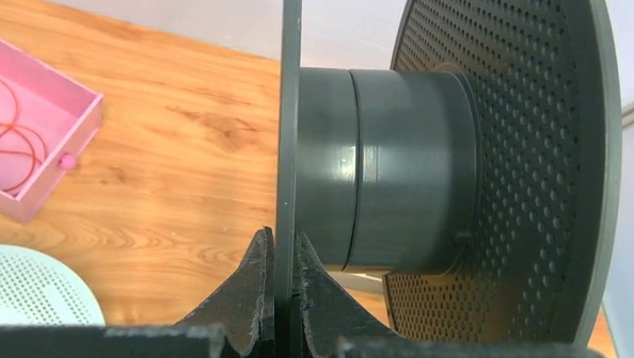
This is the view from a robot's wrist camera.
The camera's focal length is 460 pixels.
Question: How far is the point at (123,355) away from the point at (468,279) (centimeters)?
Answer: 13.1 centimeters or so.

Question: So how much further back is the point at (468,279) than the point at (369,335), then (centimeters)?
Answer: 7.3 centimeters, approximately.

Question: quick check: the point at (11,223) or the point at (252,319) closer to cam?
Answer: The point at (252,319) is closer to the camera.

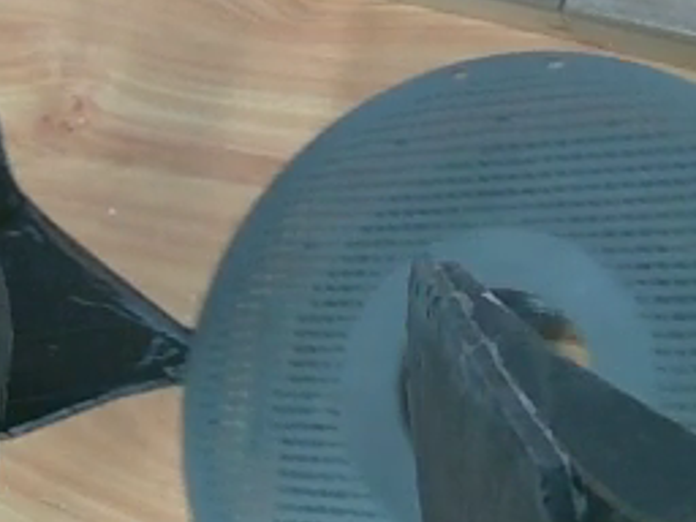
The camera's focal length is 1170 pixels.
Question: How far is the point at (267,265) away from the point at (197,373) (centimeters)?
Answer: 3.8 centimeters or so.

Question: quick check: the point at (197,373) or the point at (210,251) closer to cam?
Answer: The point at (197,373) is closer to the camera.

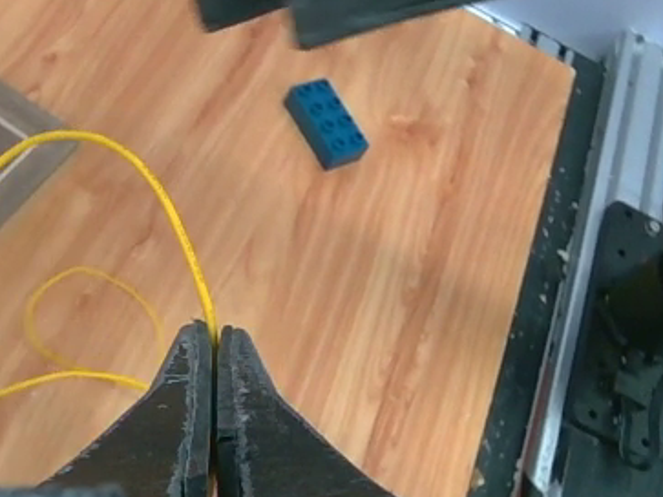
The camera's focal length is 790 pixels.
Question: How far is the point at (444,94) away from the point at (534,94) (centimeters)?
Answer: 9.0 centimeters or so.

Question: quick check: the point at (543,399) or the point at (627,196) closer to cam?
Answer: The point at (543,399) is closer to the camera.

